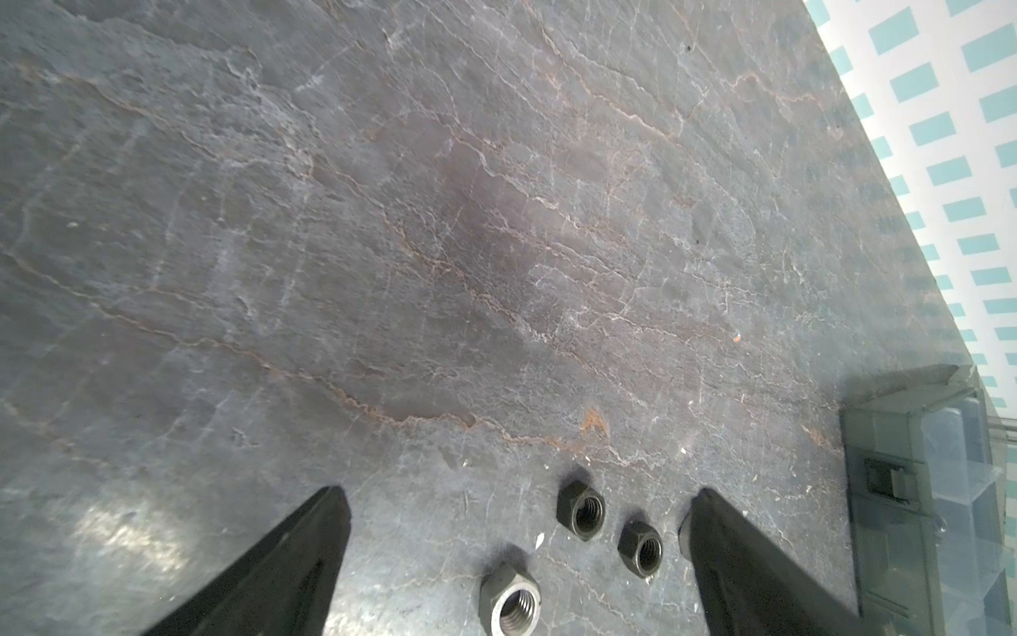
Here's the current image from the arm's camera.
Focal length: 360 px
the spot where the black hexagonal nut @ (580,502) is: what camera-relative move (left/right, up/down, forward/back) gets the silver nut @ (510,592) there? (in cm) A rough figure will do. Right: 3 centimeters / up: 2 centimeters / forward: 2 centimeters.
Is the black hexagonal nut @ (580,502) too wide to fit in the gripper, which opens to 1 centimeter? Yes.
